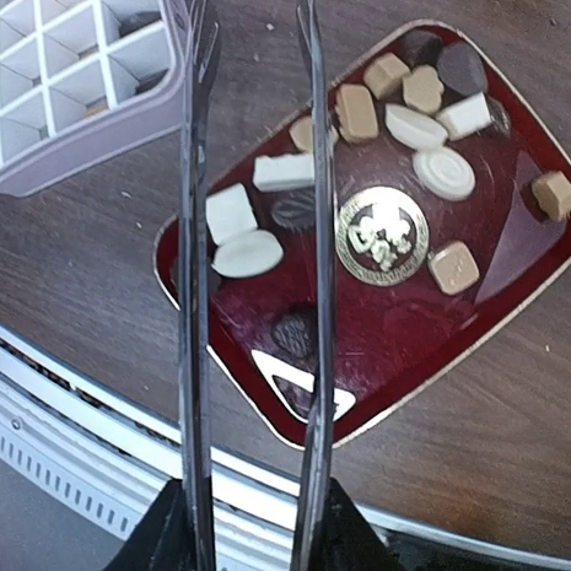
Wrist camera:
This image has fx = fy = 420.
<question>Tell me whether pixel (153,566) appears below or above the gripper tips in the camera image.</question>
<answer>below</answer>
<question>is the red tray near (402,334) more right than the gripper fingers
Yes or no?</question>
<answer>yes</answer>
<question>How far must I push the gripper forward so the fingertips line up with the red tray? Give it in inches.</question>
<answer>approx. 5.4 inches</answer>
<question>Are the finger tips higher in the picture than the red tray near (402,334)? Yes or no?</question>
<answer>no</answer>
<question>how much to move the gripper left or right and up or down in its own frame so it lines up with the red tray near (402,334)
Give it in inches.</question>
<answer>3.5 inches to the right; 1.6 inches down</answer>
